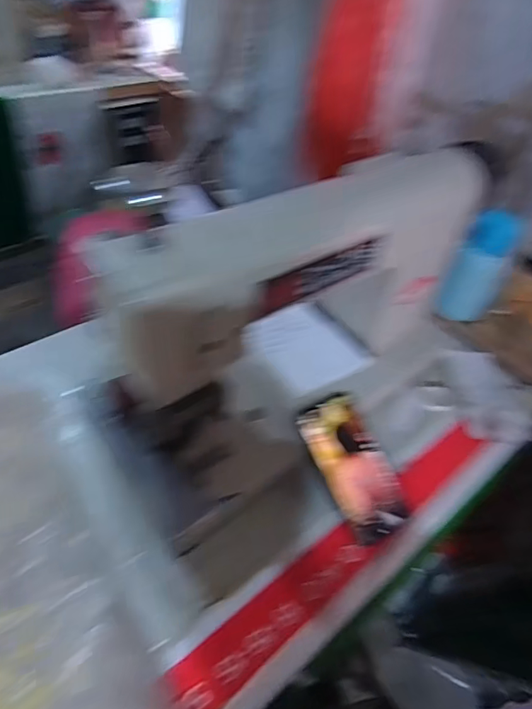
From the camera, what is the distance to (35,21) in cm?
144.0

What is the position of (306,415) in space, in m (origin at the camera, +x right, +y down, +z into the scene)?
(0.048, 0.073, 0.525)

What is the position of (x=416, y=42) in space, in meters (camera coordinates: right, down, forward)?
(0.313, -0.651, 0.921)

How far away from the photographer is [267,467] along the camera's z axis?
1.642 ft

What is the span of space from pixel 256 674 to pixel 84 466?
0.28 meters

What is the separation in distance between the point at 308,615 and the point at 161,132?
179.8 cm

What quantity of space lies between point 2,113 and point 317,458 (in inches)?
58.91

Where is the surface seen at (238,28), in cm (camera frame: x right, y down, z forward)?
(-8.3, -99.0, 133.9)

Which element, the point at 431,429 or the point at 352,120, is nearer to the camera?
the point at 431,429

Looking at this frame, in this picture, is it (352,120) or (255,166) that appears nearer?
(352,120)

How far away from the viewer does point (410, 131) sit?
103.6 cm

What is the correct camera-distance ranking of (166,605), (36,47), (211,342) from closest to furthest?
1. (211,342)
2. (166,605)
3. (36,47)

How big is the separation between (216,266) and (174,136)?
1.69 metres

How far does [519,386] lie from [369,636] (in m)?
0.78

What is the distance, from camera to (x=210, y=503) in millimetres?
478

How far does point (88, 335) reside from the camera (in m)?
0.68

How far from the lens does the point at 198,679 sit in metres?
0.40

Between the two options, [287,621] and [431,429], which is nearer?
[287,621]

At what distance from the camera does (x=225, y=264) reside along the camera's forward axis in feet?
1.14

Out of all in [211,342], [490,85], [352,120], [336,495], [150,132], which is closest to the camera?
[211,342]

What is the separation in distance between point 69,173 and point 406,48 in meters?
1.22

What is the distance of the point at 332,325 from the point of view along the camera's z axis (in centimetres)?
65.5

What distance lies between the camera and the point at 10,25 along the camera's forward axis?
141.2cm
